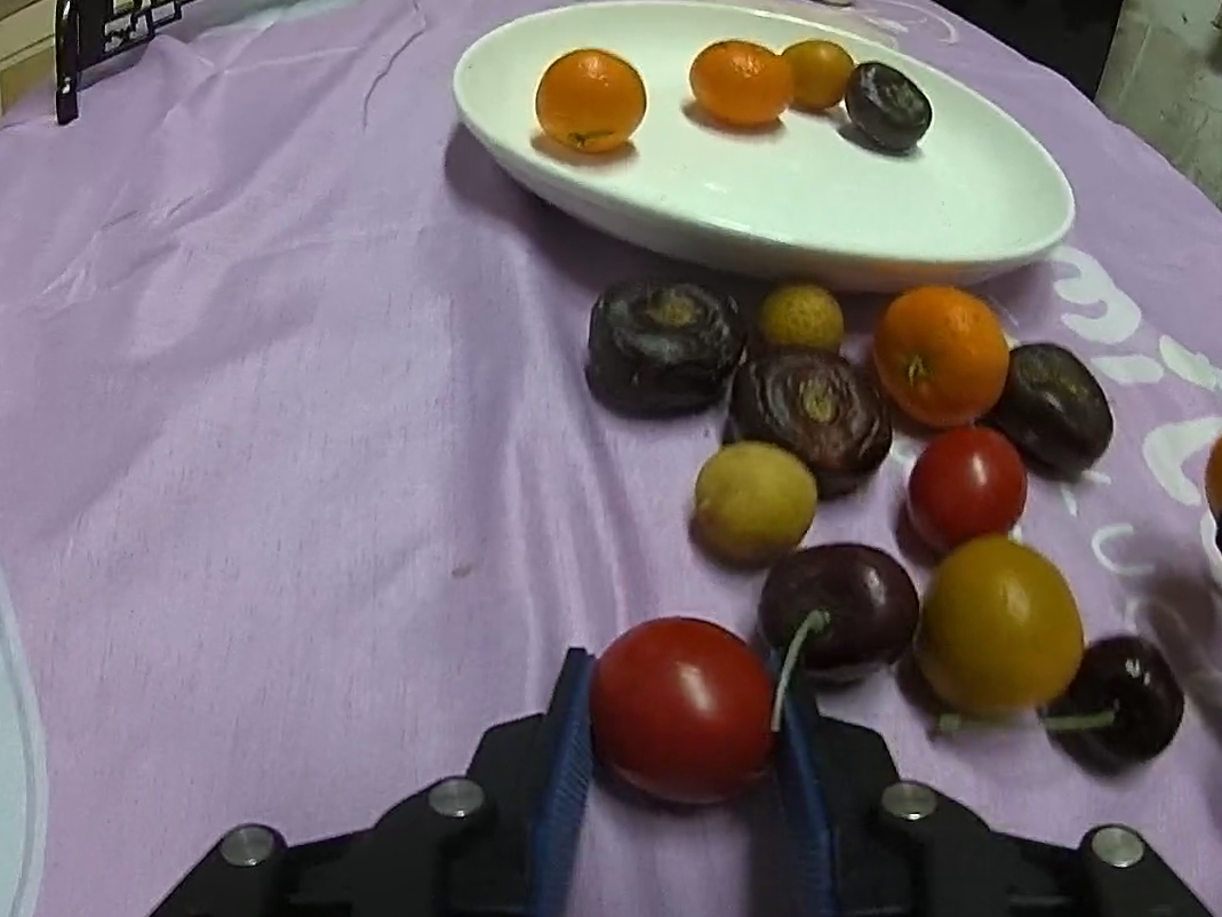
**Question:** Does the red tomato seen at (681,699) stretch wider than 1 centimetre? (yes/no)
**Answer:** yes

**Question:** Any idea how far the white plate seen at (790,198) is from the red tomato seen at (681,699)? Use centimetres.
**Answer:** 20.5 centimetres

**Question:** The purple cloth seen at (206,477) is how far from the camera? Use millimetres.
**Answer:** 141 millimetres

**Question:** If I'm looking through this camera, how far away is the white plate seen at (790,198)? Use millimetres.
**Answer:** 246 millimetres

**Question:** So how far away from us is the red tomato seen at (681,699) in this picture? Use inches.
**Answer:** 4.0 inches

